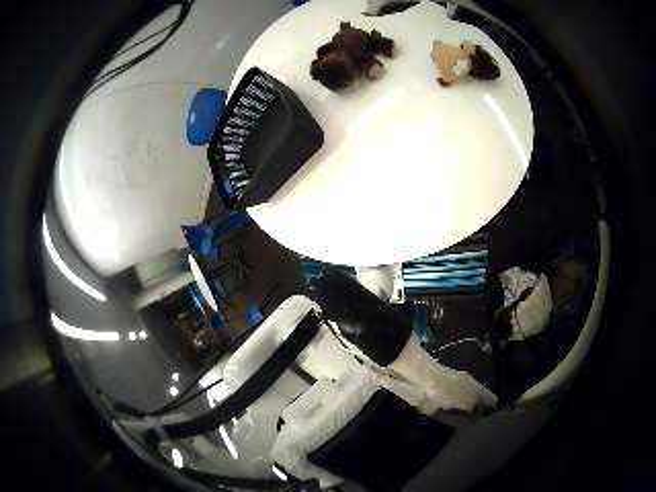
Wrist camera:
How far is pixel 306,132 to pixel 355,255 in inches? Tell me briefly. 12.2 in or so.
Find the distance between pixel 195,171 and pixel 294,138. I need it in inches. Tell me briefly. That's roughly 120.9 in.
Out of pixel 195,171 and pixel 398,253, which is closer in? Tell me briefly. Pretty sure it's pixel 398,253.
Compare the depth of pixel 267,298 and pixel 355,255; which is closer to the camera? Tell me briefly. It looks like pixel 355,255 is nearer.
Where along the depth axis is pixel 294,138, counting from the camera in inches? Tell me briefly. Somewhere near 10.3 in.
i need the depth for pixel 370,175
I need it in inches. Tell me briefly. Roughly 12.5 in from the viewpoint.
